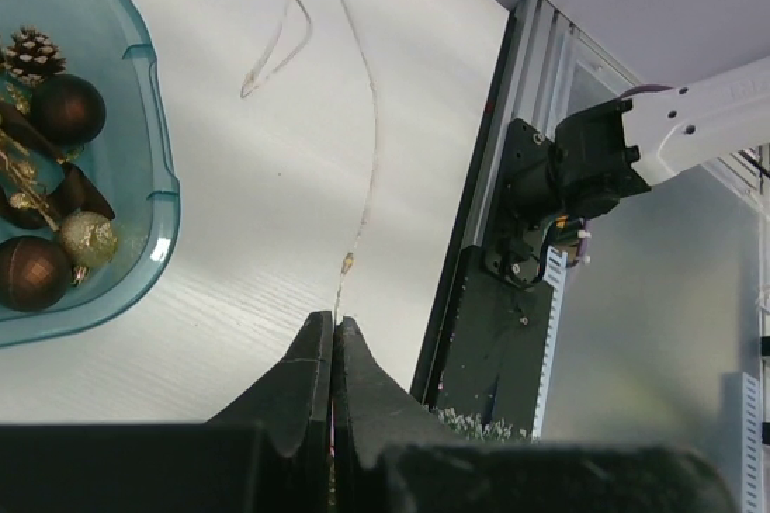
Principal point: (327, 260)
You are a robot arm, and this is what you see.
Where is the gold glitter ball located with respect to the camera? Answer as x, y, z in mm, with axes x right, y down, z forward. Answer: (-155, -16, 356)
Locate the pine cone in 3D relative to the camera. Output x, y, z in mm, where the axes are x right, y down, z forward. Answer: (-200, -138, 368)
